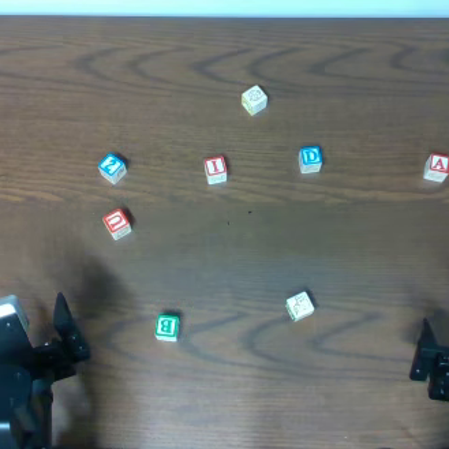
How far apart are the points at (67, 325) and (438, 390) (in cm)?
44.4
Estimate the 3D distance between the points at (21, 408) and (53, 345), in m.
0.120
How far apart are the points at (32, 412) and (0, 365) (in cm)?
5.6
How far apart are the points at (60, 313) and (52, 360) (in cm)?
5.7
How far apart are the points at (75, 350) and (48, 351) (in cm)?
4.7
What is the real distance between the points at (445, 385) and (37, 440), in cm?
46.2
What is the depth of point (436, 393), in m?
0.747
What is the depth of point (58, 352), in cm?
70.2
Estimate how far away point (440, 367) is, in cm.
72.0
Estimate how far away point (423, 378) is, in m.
0.773
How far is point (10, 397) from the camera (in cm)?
58.3
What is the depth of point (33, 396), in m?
0.598
